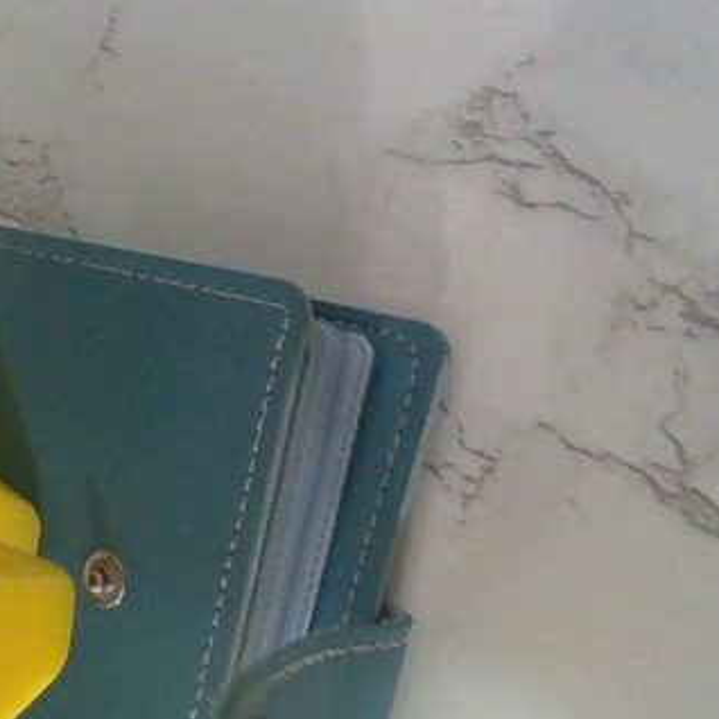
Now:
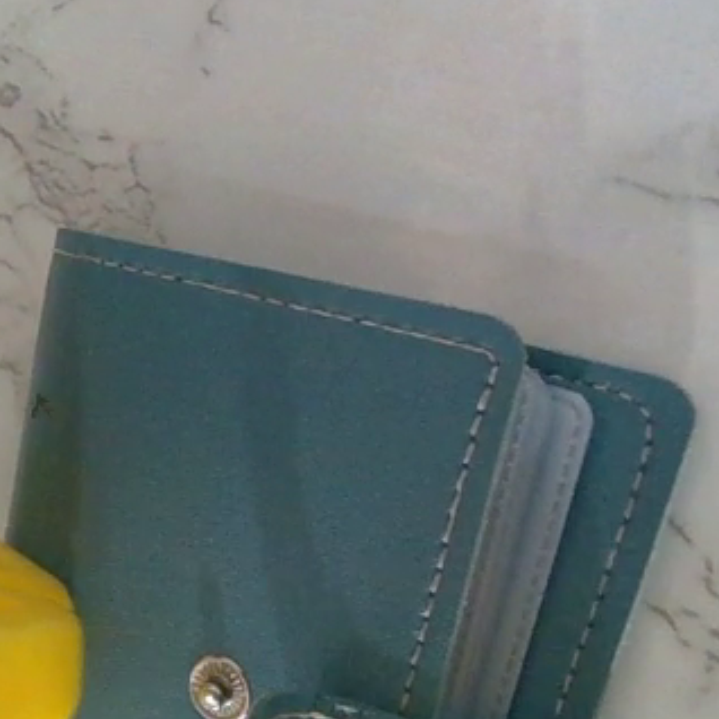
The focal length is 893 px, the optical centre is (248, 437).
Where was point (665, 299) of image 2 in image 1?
[422, 234]
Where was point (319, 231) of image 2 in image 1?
[184, 203]
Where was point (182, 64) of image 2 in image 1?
[81, 81]
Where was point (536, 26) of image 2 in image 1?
[330, 43]
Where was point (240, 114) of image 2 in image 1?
[125, 117]
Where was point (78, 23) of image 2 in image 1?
[2, 53]
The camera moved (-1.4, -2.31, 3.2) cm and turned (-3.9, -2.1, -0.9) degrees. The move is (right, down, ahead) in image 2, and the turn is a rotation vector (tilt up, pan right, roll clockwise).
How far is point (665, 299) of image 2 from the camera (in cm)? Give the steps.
Same point in image 1: (422, 234)
Lens distortion: small
Without the rotation = (422, 234) rotated by (3.9, 2.1, 0.9) degrees = (463, 170)
Shift in x = 463 - 665 = -202 px
Pixels from centre = 463 - 248 = 215 px
Depth = (focal length × move right - pixels from centre × move ahead) / shift = (893 × (-1.4) - 215 × 3.2) / (-202) = (-1250.2 - 688) / (-202) = -1938.2 / (-202) = 9.6 cm
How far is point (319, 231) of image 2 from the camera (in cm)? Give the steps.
Same point in image 1: (184, 203)
Lens distortion: small
Without the rotation = (184, 203) rotated by (3.9, 2.1, 0.9) degrees = (220, 137)
Shift in x = 220 - 319 = -99 px
Pixels from centre = 220 - 248 = -28 px
Depth = (focal length × move right - pixels from centre × move ahead) / shift = (893 × (-1.4) - (-28) × 3.2) / (-99) = (-1250.2 - (-89.6)) / (-99) = -1160.6 / (-99) = 11.7 cm
